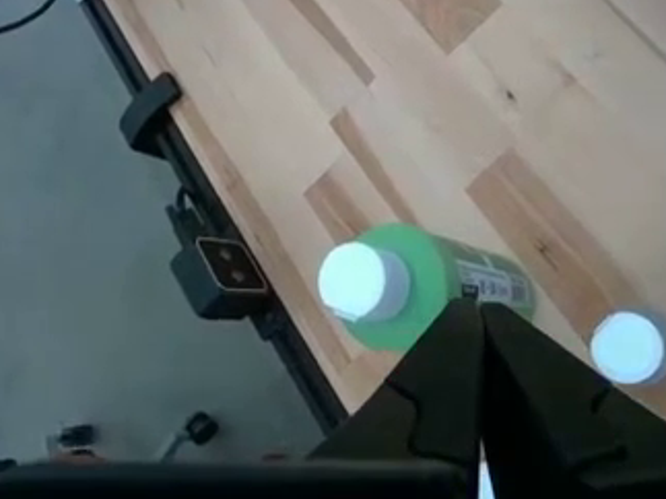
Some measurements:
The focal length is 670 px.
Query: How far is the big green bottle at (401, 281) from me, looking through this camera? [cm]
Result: 24.2 cm
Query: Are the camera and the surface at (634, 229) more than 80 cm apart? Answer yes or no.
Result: no
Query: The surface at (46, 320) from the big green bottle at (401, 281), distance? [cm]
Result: 179.6 cm
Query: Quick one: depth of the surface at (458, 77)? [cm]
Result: 40.3 cm
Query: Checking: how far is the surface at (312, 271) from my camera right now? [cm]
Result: 44.3 cm
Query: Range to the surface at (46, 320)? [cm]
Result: 186.0 cm
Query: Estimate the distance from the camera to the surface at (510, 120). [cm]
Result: 38.3 cm
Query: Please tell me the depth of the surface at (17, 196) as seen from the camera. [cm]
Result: 198.9 cm
